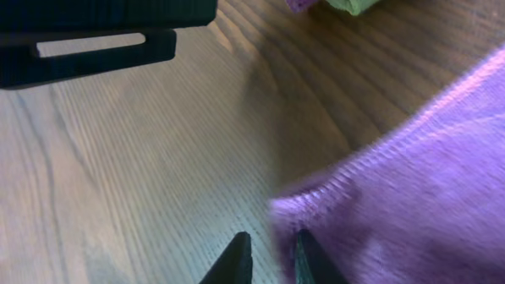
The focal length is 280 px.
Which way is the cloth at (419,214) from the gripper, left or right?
right
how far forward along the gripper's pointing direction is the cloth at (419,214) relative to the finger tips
1.5 in
